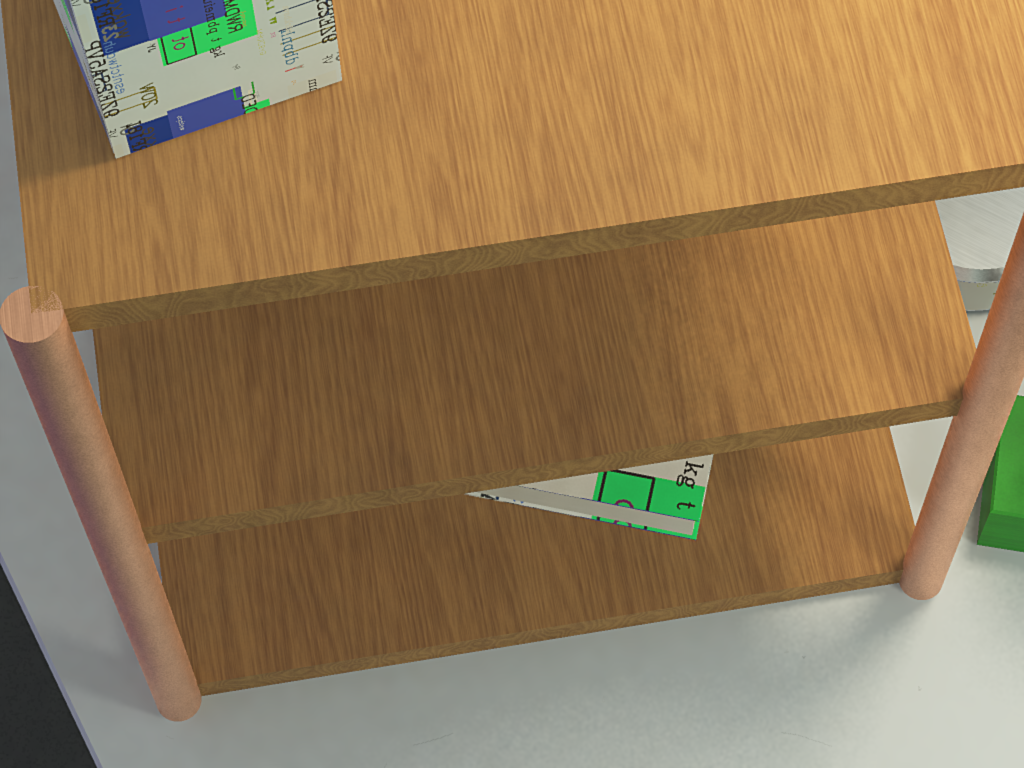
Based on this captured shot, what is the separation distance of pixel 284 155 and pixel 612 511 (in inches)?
13.32

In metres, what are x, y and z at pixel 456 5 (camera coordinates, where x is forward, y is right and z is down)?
(0.792, -0.017, -0.117)

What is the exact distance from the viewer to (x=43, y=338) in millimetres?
742

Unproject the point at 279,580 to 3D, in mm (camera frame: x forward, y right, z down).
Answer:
(1062, -96, 82)

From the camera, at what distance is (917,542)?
40.51 inches

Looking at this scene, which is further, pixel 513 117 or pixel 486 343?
pixel 486 343

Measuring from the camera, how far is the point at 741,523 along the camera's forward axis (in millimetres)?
1072

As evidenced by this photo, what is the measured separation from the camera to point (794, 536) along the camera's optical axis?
1.069 meters

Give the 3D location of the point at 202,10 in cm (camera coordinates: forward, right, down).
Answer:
(72.0, -8.7, -10.5)

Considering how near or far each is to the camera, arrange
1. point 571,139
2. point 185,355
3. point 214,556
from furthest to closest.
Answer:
point 214,556 > point 185,355 > point 571,139

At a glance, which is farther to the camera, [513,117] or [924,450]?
[924,450]

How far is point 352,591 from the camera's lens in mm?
1060

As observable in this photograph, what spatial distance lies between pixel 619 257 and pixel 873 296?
0.307 feet

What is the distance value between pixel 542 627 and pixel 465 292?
0.181 metres

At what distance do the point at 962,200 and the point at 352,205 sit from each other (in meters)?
0.431

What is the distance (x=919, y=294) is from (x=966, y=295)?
189mm

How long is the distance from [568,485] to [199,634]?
16.4 cm

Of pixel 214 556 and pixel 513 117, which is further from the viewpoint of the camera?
pixel 214 556

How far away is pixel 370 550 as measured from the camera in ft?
3.503

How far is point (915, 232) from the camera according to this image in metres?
0.944

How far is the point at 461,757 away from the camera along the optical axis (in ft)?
3.424

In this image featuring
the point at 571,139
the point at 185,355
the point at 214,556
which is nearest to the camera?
the point at 571,139

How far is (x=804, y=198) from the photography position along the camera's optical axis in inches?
30.00
